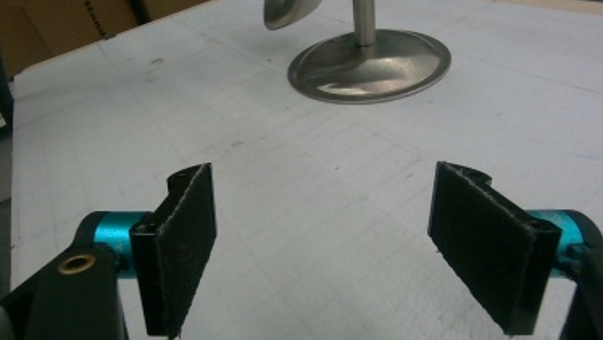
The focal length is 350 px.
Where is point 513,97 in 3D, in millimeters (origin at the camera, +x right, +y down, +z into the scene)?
(151, -52, 256)

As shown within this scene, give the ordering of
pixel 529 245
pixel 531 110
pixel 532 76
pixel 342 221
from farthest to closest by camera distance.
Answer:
pixel 532 76 → pixel 531 110 → pixel 342 221 → pixel 529 245

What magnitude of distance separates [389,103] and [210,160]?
14.3cm

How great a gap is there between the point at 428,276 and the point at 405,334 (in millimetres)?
30

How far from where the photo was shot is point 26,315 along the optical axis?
0.201ft

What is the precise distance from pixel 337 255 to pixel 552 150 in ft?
0.47

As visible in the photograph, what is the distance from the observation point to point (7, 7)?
3.475 ft

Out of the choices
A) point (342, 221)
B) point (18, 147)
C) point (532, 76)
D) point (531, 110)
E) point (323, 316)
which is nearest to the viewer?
point (323, 316)

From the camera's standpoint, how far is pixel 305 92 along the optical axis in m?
0.30

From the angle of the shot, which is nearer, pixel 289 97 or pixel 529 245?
pixel 529 245

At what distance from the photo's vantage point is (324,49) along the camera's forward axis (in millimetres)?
348

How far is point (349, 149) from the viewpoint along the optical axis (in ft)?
0.79

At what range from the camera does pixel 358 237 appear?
185 millimetres

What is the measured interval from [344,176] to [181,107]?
0.610 feet

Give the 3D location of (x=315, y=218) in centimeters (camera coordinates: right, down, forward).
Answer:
(0.8, 2.7, 19.9)

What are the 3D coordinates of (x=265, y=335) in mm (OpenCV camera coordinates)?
(-16, 73, 153)

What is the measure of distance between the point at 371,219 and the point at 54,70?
1.646ft

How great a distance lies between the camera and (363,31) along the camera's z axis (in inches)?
12.20

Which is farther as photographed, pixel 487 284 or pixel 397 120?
pixel 397 120

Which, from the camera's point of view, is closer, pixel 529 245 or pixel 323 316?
pixel 529 245

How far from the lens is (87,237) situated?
7.2 centimetres

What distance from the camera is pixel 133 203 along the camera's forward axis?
233 millimetres

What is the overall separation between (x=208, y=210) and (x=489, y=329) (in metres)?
0.12
